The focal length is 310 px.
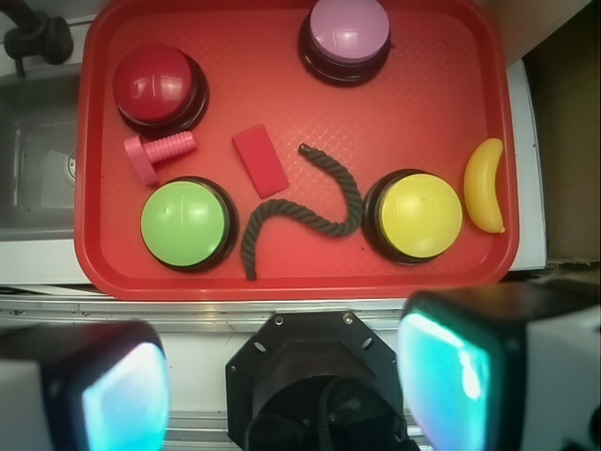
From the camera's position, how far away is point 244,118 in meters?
0.288

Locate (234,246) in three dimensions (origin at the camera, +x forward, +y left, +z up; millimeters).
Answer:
(284, 47, -15)

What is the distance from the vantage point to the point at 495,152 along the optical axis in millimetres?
276

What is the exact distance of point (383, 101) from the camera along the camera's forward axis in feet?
0.958

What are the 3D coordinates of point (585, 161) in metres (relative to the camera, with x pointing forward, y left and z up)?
(0.256, -0.275, 0.063)

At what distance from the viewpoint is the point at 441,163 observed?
0.291m

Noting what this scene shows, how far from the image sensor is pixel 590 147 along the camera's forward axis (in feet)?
0.820

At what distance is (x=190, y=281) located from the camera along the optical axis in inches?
11.20

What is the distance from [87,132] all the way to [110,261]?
0.124 m

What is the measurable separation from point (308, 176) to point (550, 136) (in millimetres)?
251

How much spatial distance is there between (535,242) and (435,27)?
24.0cm

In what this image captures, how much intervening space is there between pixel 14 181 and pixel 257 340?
29.3 cm

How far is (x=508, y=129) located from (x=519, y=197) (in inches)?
2.73

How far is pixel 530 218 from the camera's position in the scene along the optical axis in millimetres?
297

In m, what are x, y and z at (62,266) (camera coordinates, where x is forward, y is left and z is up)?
(0.291, 0.218, -0.036)

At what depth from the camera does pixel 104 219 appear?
28.9cm

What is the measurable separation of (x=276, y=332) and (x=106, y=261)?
6.82 inches

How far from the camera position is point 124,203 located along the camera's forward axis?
0.289 meters
